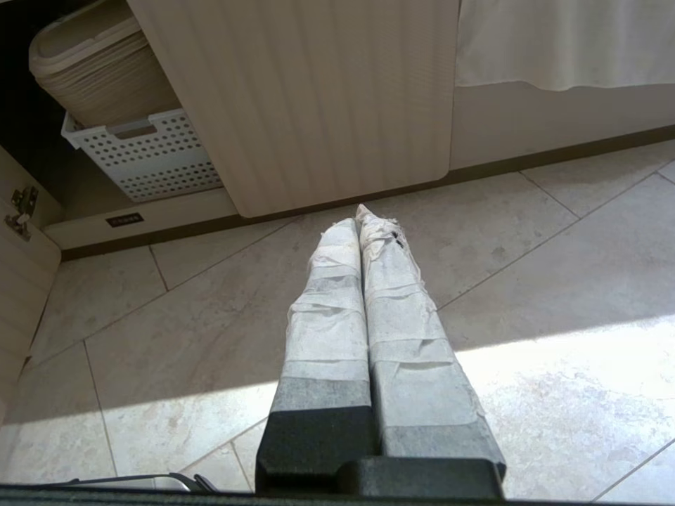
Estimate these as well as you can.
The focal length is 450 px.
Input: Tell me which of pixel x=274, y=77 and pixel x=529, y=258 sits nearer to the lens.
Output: Pixel x=274, y=77.
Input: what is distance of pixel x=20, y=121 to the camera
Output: It's about 105.8cm away.
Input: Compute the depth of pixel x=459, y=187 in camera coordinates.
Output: Roughly 89.5cm from the viewpoint.
